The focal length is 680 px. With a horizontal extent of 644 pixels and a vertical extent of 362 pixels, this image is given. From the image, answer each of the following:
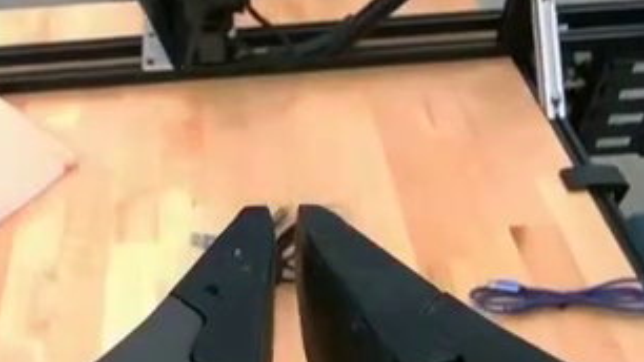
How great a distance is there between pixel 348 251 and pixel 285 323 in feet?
1.711

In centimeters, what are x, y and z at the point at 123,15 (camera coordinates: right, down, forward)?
(-26.6, -22.0, 87.1)

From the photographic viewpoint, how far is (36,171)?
0.678m

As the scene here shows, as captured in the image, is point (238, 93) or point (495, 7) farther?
point (495, 7)

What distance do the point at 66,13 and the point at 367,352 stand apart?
0.918 m

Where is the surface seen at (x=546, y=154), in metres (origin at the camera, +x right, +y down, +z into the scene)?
(0.229, -0.029, 0.751)

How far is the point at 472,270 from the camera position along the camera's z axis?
64.6 centimetres

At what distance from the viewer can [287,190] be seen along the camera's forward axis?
2.281 feet

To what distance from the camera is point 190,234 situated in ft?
2.134

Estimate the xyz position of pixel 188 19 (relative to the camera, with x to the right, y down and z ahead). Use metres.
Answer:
(-0.079, -0.094, 0.388)

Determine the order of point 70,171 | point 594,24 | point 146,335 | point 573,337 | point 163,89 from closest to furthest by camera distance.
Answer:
point 146,335, point 573,337, point 70,171, point 163,89, point 594,24

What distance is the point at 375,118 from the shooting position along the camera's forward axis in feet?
2.543

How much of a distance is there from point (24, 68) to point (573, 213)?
626 mm

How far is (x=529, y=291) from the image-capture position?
0.626 meters

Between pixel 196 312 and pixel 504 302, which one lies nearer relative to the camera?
pixel 196 312

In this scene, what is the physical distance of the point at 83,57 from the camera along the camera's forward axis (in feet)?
2.625

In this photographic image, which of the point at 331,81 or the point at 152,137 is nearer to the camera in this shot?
the point at 152,137

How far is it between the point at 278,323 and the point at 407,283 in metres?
0.530

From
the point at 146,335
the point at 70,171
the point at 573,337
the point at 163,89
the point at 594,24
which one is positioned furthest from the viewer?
the point at 594,24

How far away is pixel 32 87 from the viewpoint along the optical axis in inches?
30.35

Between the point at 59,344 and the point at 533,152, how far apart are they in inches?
20.01

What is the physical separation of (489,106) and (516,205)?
14.5cm

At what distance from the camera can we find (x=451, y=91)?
0.813 metres
